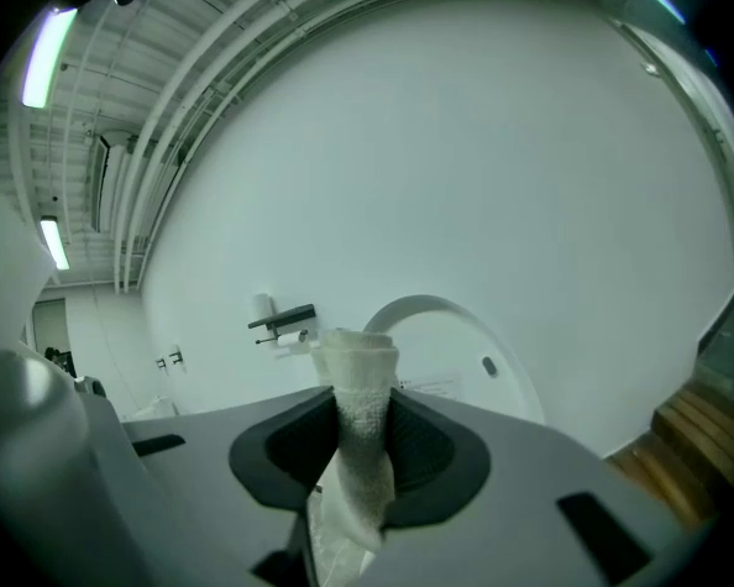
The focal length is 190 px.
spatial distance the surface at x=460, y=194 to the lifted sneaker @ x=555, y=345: No lifted sneaker in this image.
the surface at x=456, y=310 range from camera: 36.7 cm.
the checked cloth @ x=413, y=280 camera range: Not in view.
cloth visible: True.
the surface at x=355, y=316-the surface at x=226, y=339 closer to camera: The surface at x=355, y=316.
